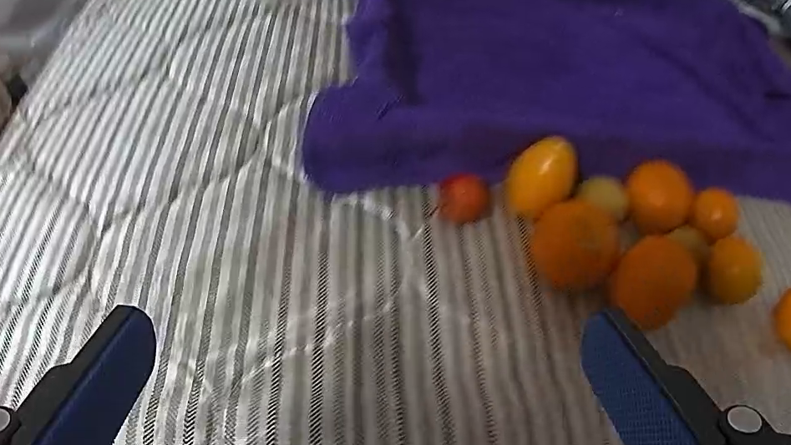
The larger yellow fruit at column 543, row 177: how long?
Looks like 4.0 cm.
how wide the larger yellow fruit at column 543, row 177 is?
roughly 2.8 cm
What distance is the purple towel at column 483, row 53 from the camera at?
Approximately 33.0 cm.
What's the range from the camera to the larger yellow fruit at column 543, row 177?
Looks like 22.5 cm.
